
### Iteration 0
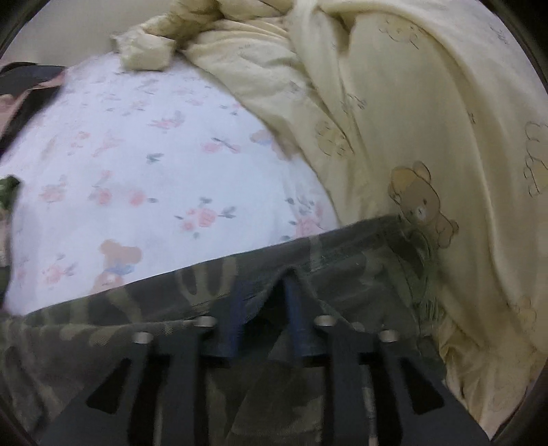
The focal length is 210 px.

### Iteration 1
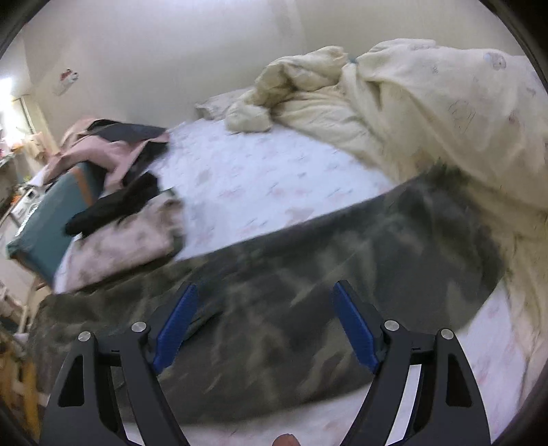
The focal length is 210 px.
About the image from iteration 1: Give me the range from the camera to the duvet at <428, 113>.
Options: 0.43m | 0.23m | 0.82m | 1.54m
0.23m
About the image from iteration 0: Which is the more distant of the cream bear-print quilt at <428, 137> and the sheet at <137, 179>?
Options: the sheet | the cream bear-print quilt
the sheet
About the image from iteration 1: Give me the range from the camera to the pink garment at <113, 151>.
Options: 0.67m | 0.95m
0.67m
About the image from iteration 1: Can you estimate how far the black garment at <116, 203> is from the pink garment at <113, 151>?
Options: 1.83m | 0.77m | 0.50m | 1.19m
0.50m
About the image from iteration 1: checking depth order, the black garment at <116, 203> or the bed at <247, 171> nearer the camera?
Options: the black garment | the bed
the black garment
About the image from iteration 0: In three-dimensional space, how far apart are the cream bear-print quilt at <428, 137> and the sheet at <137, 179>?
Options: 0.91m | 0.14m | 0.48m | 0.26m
0.26m
